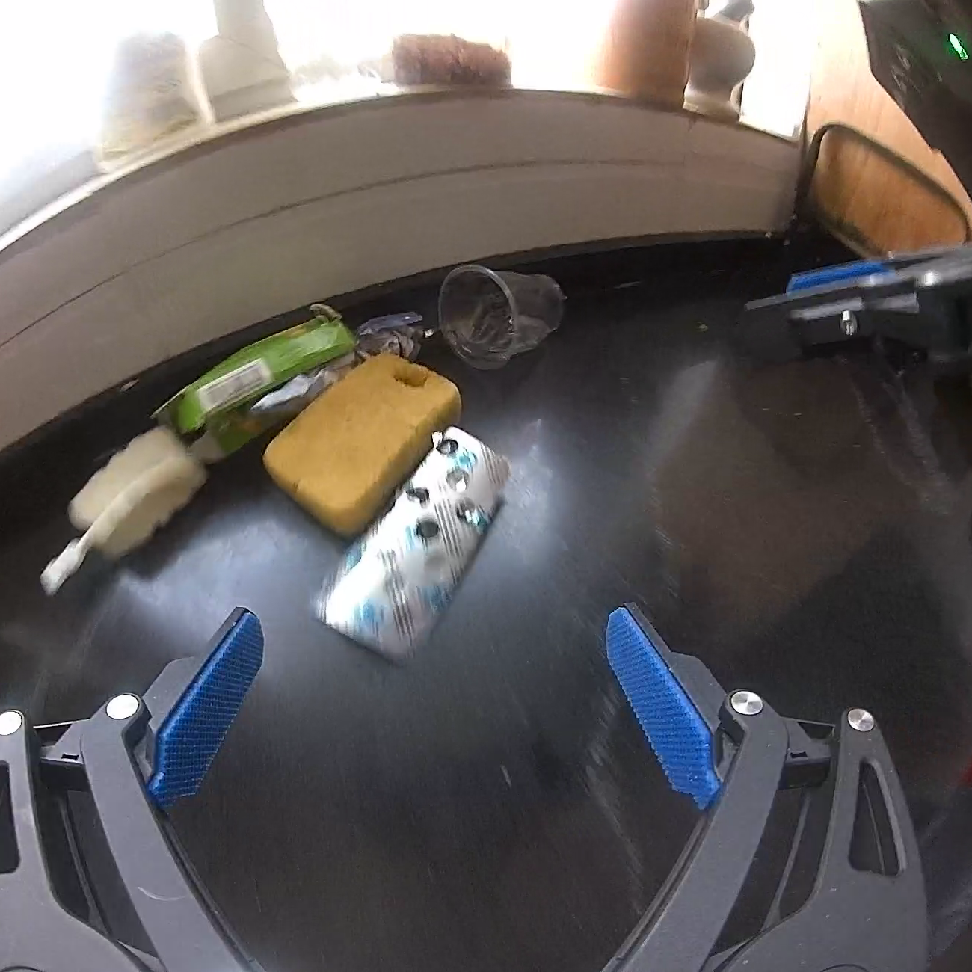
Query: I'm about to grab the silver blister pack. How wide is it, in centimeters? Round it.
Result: Roughly 5 centimetres
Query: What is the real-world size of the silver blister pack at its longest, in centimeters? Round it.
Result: Roughly 11 centimetres
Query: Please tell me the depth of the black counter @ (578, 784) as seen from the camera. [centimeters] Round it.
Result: Roughly 15 centimetres
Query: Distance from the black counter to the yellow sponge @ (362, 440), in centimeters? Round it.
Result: Roughly 19 centimetres
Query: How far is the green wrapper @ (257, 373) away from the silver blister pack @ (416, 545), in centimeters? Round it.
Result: Roughly 12 centimetres
